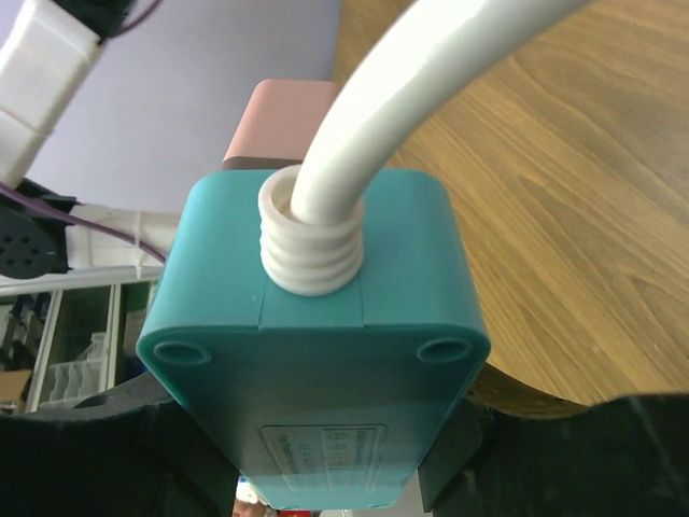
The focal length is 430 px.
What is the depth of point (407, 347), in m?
0.06
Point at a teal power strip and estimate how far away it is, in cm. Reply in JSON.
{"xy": [326, 395], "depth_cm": 7.2}
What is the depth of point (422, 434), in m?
0.09
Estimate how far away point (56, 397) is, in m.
2.08
